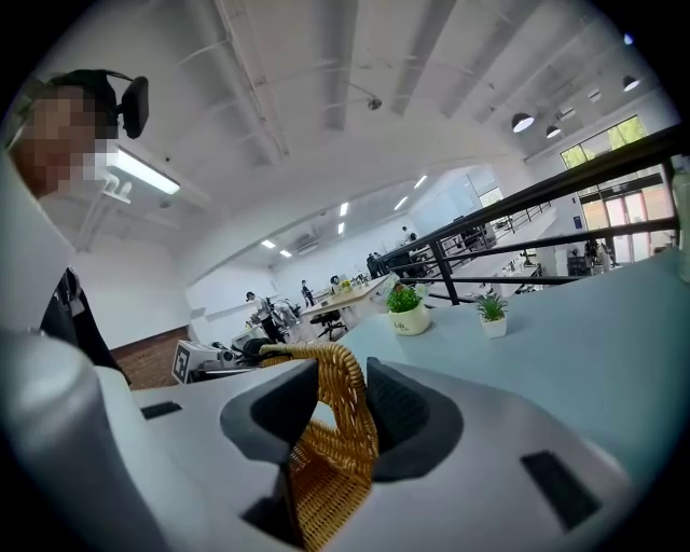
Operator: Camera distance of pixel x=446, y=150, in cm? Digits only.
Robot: 265.8
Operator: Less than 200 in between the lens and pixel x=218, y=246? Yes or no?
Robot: yes
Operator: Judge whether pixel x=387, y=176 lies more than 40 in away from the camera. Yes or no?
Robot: yes
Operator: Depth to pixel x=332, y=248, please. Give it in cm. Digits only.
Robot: 515.1
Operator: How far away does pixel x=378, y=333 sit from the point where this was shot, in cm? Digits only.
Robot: 58.2
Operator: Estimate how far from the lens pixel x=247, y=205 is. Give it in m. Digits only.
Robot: 2.393
